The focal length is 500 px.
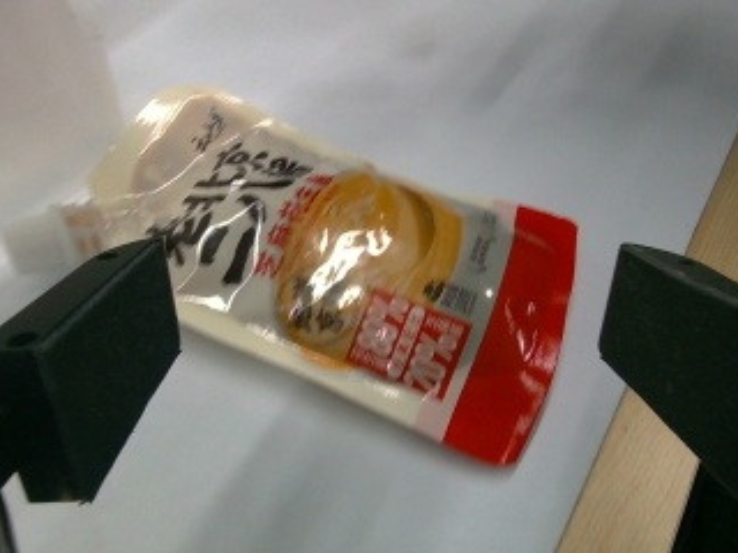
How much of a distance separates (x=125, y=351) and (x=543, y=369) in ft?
0.352

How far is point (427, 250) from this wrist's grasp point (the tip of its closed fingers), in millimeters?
44

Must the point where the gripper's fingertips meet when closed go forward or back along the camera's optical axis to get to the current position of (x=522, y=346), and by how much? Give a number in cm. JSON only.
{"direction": "forward", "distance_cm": 2.9}

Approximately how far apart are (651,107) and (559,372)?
0.479ft

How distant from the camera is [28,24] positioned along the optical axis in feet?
0.471

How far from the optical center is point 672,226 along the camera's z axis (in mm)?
191

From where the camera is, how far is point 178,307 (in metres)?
0.151

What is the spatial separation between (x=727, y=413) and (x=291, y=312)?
10.6cm

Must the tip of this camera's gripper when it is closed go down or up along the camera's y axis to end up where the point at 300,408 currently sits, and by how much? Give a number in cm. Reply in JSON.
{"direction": "down", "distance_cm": 3.7}

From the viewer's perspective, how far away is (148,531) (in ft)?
0.411

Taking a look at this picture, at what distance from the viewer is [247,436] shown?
14.0cm

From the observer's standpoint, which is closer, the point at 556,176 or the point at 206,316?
the point at 206,316

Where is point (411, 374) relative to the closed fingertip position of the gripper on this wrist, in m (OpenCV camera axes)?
(0.005, 0.025, 0.028)

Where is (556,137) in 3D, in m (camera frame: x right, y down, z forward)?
(0.080, -0.059, 0.214)

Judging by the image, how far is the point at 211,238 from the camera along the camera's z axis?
0.509 feet

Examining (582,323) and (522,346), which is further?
(582,323)

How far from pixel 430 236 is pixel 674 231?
102 mm

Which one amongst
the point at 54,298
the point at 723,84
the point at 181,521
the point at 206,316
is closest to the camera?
the point at 54,298

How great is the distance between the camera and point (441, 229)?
15.8 cm

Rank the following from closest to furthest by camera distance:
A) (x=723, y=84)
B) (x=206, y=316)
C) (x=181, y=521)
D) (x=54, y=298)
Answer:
(x=54, y=298), (x=181, y=521), (x=206, y=316), (x=723, y=84)

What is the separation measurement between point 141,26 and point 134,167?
107 mm

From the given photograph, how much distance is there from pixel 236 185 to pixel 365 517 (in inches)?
4.31

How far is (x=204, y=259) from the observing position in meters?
0.154

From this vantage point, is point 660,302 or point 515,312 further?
point 515,312

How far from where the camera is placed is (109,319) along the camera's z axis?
0.075 m

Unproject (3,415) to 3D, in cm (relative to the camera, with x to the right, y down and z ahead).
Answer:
(-4.6, 1.8, 6.2)

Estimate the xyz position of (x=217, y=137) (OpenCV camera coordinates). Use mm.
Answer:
(-57, -53, 187)
